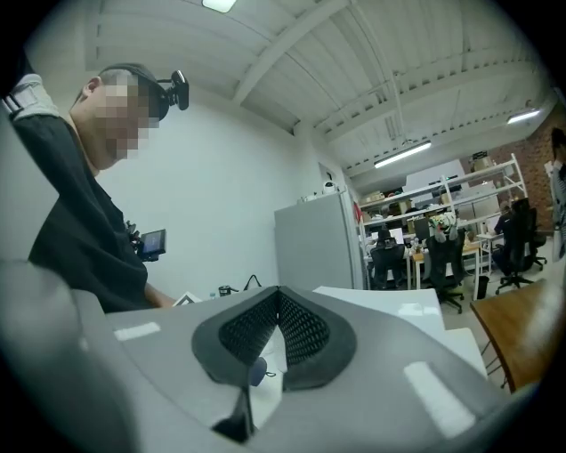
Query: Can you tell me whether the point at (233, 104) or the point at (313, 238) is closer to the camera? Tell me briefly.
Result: Pretty sure it's the point at (313, 238).
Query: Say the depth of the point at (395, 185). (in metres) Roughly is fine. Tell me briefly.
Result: I'd estimate 3.1 metres.
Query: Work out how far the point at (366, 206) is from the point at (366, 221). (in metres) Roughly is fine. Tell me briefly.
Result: About 0.3 metres, straight-line.
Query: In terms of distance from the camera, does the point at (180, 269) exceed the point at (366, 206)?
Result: No.
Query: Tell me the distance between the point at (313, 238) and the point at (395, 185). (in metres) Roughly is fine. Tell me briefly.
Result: Best guess: 4.0 metres.
